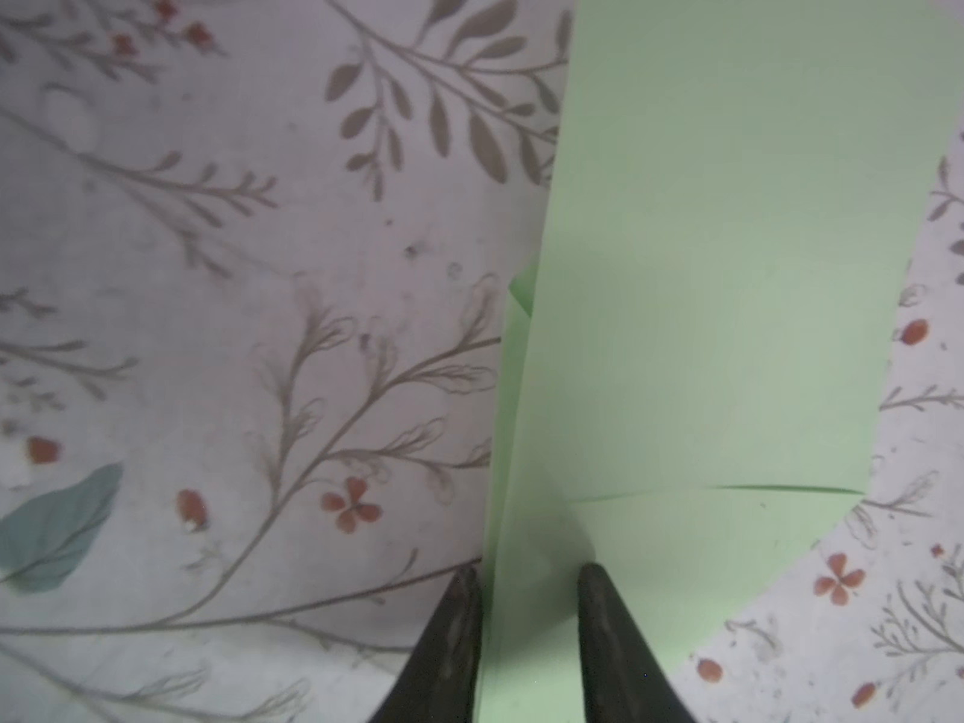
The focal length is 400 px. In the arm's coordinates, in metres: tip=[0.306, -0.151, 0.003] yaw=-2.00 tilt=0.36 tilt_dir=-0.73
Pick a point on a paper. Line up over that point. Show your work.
Paper: pixel (755, 124)
Where the gripper would land: (530, 586)
Error right in the picture ≈ 0.051 m
Error up in the picture ≈ 0.100 m
Picture right, in the arm's axes = (cos(yaw), sin(yaw)) = (cos(-2.00), sin(-2.00)) = (-0.416, -0.909)
Picture up, in the arm's axes = (-sin(yaw), cos(yaw)) = (0.909, -0.416)
Move = error right × picture right + error up × picture up = 0.051 × (-0.416, -0.909) + 0.100 × (0.909, -0.416) = (0.070, -0.088) m
Target = tip + move = (0.306, -0.151) + (0.070, -0.088) = (0.376, -0.239) m
Length of the move = √(0.070² + (-0.088)²) = 0.112 m
Lined up to begin with (within 0.02 m)? 0.112 ≥ 0.02, so no
